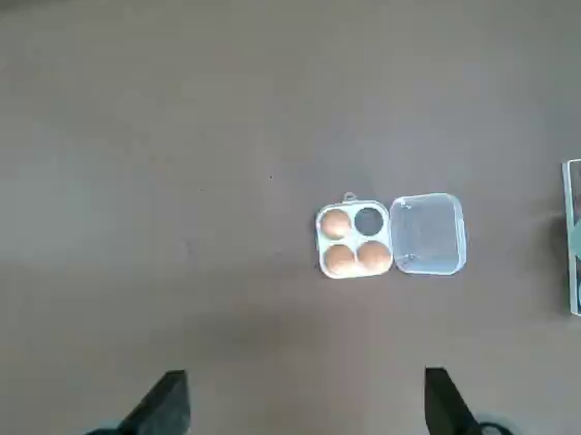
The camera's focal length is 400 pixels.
**displacement to the lid at (x=428, y=236), fingertip origin, gripper axes
Report lengths in cm. Leave out the unit. Use signs: + is right and up and forward.**
(14.0, 0.2, 40.1)

